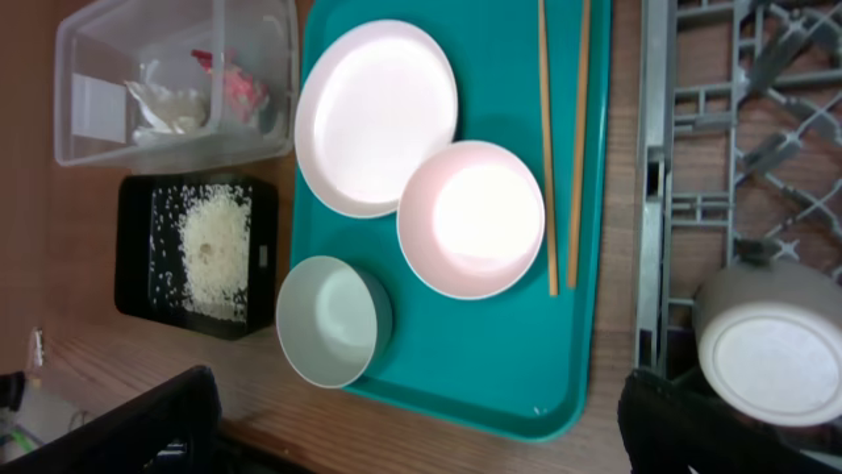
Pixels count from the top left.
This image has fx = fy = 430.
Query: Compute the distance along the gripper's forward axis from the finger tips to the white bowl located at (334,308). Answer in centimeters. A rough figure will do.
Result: 30
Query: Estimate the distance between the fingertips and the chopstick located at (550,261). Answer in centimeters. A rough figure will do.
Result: 26
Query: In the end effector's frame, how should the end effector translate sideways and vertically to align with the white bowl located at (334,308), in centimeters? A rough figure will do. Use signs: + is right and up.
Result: -9, -18
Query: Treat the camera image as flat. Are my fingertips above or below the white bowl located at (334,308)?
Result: below
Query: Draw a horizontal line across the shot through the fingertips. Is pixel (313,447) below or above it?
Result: below
